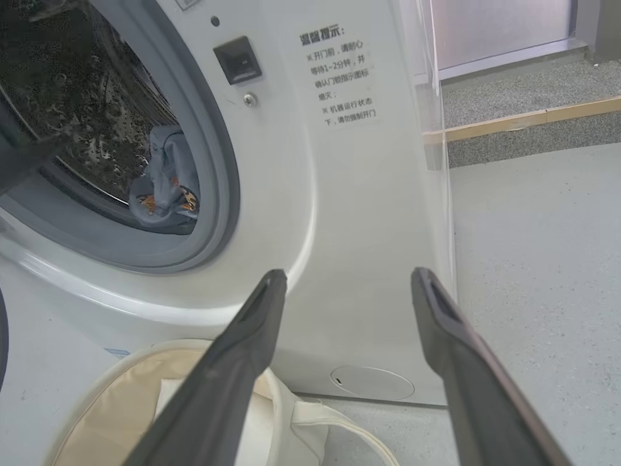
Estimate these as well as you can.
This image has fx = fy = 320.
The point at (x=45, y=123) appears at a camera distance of 45.4 cm.
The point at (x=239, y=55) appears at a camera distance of 19.0 cm.
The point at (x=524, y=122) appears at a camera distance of 73.4 cm.
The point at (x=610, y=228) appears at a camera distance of 53.1 cm.
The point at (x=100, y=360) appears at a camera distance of 85.4 cm.
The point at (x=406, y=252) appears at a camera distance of 23.4 cm.
